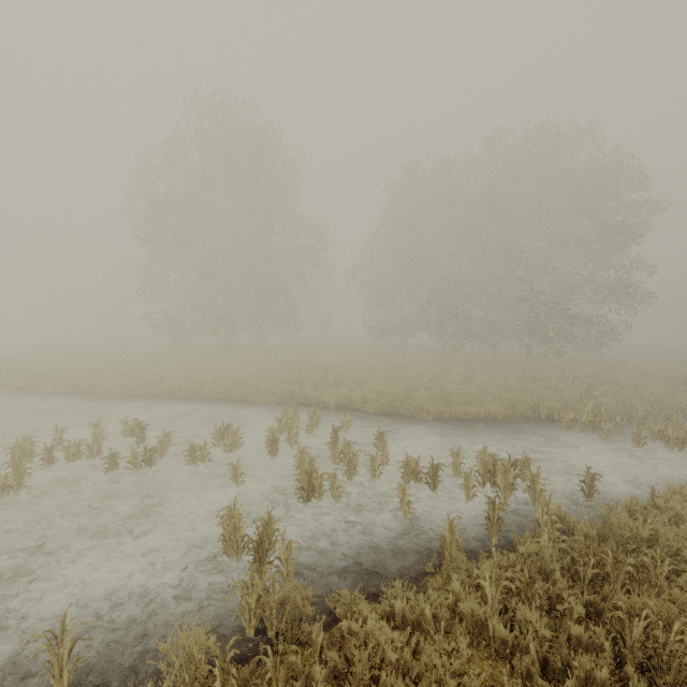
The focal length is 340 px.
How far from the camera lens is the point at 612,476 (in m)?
8.59

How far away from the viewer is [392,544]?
5809 mm

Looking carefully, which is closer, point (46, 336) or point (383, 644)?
point (383, 644)

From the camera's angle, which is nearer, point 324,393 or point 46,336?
point 324,393

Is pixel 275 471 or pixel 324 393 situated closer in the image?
pixel 275 471

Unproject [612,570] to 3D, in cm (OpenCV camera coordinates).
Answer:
(353, 298, 452)

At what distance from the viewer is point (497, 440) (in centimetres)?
1081

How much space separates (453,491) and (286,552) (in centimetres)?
453

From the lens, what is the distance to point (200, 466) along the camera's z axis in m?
8.95

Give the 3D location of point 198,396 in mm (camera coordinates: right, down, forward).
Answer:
(-6471, 2364, 15281)

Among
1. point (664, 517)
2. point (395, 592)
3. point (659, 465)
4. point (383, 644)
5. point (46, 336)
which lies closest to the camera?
point (383, 644)

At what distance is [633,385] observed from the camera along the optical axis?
53.8 feet

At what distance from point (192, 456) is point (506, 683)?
24.5ft

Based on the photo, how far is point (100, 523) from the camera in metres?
6.51

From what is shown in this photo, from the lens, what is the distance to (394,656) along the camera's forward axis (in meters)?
3.40

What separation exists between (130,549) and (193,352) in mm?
22469

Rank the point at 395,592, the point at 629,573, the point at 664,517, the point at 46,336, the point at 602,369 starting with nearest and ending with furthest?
the point at 395,592
the point at 629,573
the point at 664,517
the point at 602,369
the point at 46,336

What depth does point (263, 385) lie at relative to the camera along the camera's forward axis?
1509cm

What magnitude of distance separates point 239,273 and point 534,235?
22.8 m

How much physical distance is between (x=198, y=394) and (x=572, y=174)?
1048 inches
